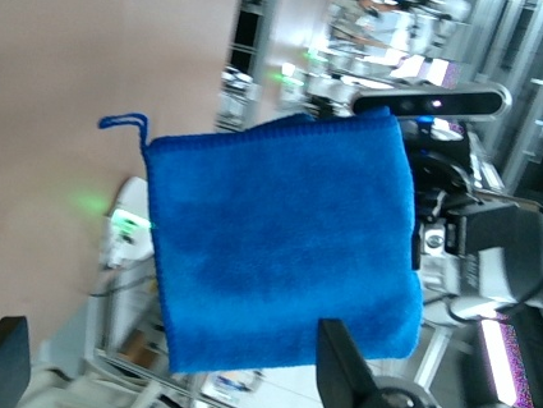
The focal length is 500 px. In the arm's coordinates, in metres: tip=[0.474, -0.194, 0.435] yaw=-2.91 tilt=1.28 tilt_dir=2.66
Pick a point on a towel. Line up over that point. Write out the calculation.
Towel: pixel (281, 219)
Where the gripper would land: left of the picture
Error right in the picture ≈ 0.080 m
Error up in the picture ≈ -0.016 m
Picture right, in the arm's axes = (cos(yaw), sin(yaw)) = (cos(-2.91), sin(-2.91)) = (-0.973, -0.230)
Picture up, in the arm's axes = (-sin(yaw), cos(yaw)) = (0.230, -0.973)
Move = error right * picture right + error up * picture up = 0.080 * (-0.973, -0.230) + (-0.016) * (0.230, -0.973) = (-0.082, -0.003) m
New position = tip + move = (0.474, -0.194) + (-0.082, -0.003) = (0.392, -0.197) m
Length of the move = sqrt((-0.082)^2 + (-0.003)^2) = 0.082 m
Lined up to begin with (within 0.02 m)? 0.082 >= 0.02, so no
